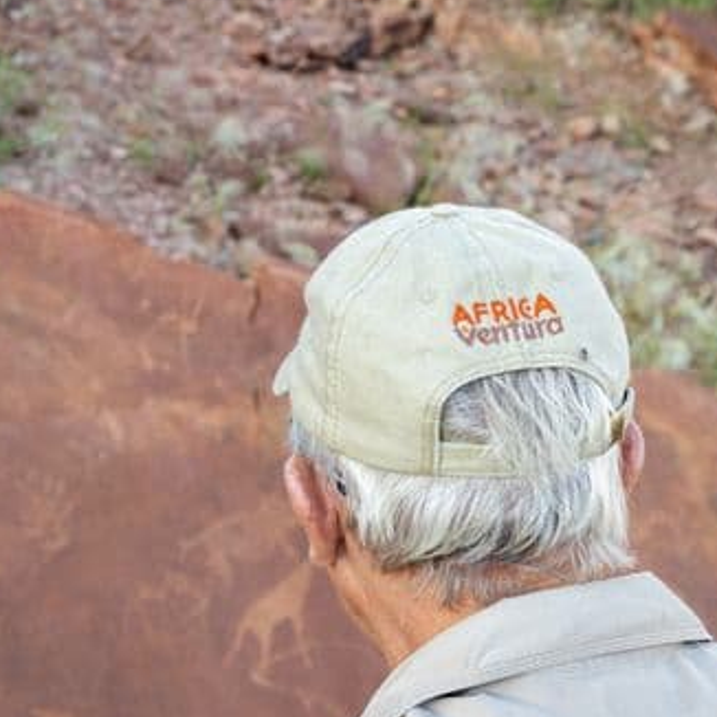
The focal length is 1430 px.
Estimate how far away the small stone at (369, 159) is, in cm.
399.2
